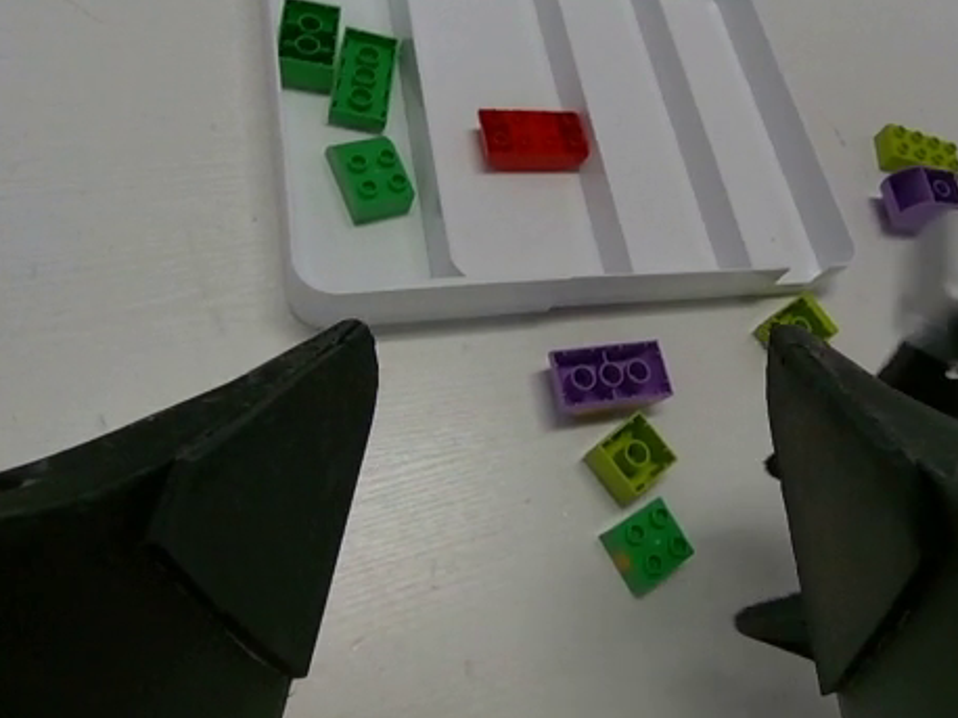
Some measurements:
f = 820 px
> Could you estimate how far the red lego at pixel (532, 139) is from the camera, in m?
0.482 m
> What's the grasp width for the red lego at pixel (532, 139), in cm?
3.8 cm
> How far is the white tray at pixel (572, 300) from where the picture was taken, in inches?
17.7 in
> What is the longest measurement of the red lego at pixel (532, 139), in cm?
6.6 cm
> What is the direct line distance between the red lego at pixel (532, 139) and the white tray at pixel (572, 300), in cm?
10.1 cm
